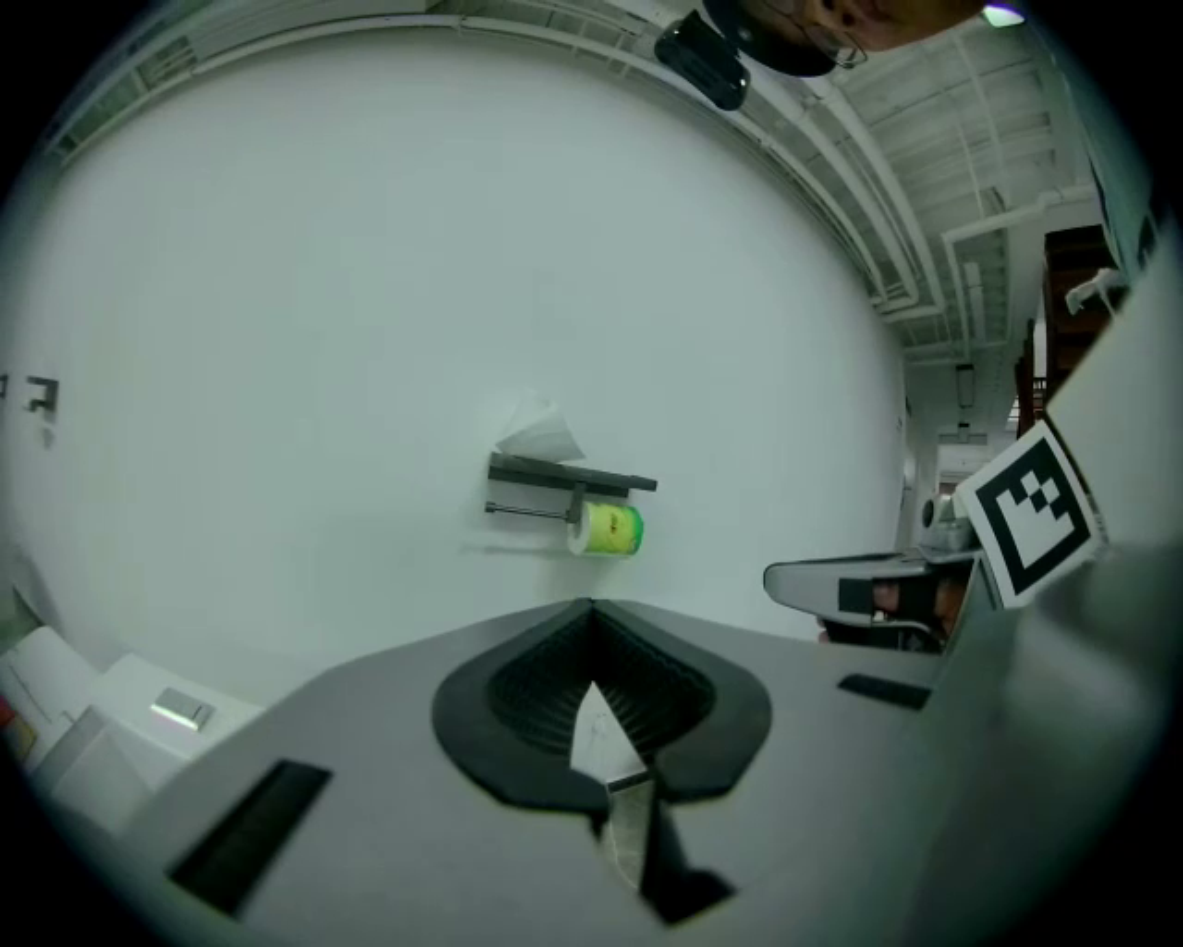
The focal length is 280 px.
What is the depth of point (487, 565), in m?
0.482
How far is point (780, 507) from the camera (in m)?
0.763
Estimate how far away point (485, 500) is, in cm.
47.7
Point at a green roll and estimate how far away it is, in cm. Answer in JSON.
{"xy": [609, 531], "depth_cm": 44.3}
